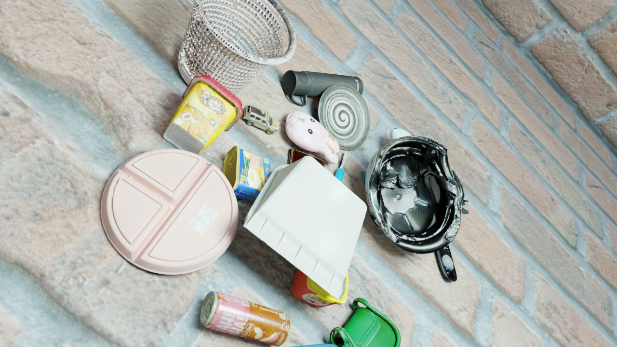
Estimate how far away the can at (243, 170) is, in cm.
88.4
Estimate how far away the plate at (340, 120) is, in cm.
116.7
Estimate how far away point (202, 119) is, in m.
0.796
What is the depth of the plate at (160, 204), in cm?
75.1
